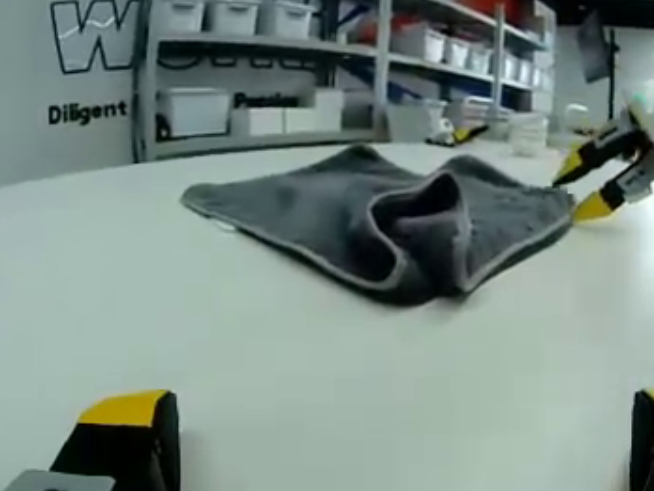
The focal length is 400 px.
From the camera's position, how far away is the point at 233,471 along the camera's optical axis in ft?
0.372

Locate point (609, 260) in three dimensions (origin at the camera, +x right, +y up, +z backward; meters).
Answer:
(0.230, -0.015, -0.269)

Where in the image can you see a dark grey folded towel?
(386, 215)

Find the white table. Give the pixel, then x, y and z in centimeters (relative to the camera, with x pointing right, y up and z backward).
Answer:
[358,394], at (1.1, -5.9, -15.2)

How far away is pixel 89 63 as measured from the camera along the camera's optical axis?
1923mm

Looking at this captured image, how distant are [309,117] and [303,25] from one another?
0.593 metres

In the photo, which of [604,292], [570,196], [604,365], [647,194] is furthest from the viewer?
[570,196]

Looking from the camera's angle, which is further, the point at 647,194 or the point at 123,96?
the point at 123,96

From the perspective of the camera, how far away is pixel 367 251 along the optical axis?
0.800ft

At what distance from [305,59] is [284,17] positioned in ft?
2.507

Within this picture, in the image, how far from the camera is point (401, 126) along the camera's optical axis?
8.119 ft

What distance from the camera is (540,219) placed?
13.19 inches

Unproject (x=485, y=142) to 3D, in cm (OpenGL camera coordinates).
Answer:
(61.6, 40.8, -144.3)

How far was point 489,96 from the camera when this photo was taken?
4.113 meters

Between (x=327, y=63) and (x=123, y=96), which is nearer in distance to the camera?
(x=123, y=96)

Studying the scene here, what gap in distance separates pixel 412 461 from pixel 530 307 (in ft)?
0.443

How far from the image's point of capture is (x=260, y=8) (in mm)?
2072

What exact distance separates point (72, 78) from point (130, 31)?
0.464m

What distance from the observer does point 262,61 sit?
2.626 metres
